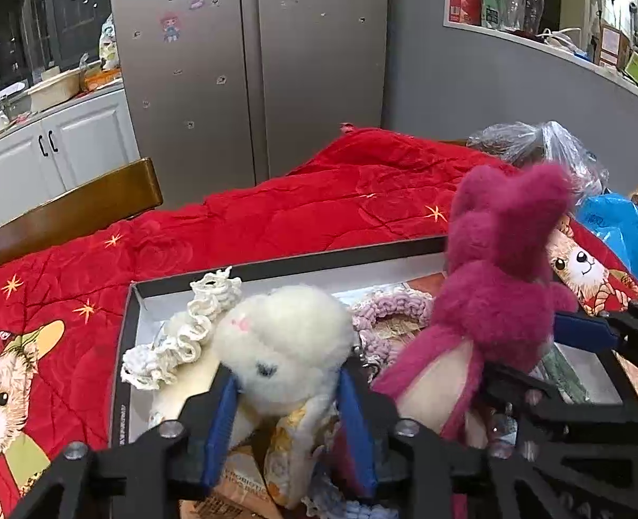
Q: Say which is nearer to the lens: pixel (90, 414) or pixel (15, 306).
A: pixel (90, 414)
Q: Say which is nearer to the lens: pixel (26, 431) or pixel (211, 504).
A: pixel (211, 504)
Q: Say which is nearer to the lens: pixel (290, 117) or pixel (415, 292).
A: pixel (415, 292)
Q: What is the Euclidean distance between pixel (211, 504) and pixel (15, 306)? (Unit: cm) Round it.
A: 27
